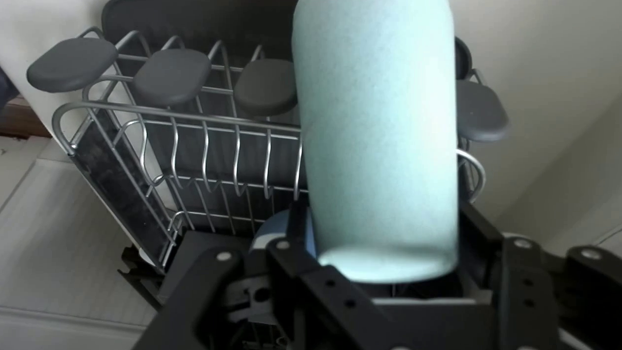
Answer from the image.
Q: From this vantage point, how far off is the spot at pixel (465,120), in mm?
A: 211 mm.
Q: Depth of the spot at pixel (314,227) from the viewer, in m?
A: 0.149 m.
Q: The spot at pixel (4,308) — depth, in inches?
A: 61.2 in.
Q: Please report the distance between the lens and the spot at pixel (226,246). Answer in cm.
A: 51.9 cm.
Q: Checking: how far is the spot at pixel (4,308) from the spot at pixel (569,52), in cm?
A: 208.3 cm.
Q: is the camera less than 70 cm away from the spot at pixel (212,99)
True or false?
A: True.
